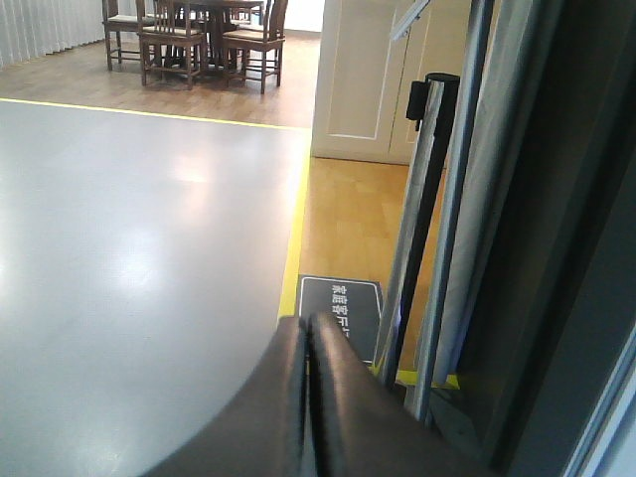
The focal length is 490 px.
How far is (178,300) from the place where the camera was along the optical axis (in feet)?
5.508

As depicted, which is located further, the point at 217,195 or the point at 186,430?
the point at 217,195

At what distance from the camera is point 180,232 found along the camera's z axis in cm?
208.5

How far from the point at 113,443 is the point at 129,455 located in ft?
0.189

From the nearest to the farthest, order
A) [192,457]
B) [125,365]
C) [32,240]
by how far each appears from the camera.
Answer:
[192,457]
[125,365]
[32,240]

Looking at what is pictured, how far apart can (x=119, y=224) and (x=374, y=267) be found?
1.091m

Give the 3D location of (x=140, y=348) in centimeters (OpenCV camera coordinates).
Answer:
(-49.0, 39.3, 145.9)

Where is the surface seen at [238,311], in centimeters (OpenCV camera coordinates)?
(-22.7, 31.9, 163.0)

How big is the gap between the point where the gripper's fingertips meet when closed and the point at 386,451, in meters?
0.059

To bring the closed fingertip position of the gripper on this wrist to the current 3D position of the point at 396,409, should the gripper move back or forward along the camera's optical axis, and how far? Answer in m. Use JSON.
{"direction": "back", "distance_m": 0.047}

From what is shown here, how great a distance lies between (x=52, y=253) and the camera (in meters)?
1.868

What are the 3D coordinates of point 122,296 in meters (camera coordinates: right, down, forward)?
(-0.621, 0.275, 1.669)

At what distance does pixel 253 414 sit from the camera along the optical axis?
0.239 ft

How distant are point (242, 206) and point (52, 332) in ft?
3.353

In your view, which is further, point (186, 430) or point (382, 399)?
point (186, 430)

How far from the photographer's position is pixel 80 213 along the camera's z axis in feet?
7.159

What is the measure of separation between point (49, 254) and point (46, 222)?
280 millimetres

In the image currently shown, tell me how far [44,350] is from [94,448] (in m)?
0.407

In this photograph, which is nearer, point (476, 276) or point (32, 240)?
point (476, 276)

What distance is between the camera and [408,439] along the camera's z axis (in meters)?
0.065

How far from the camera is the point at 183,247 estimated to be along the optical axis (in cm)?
198.3

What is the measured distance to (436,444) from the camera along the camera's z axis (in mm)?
64

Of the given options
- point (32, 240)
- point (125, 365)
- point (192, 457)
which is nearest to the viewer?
point (192, 457)

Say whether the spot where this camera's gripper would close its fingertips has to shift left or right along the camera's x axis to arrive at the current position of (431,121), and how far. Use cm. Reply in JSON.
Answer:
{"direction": "right", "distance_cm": 23.2}

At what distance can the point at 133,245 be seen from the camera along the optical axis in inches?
77.12

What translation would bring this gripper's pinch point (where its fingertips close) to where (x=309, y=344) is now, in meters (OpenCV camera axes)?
(0.000, -0.004, -0.022)

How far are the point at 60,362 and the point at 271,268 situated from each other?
0.782 metres
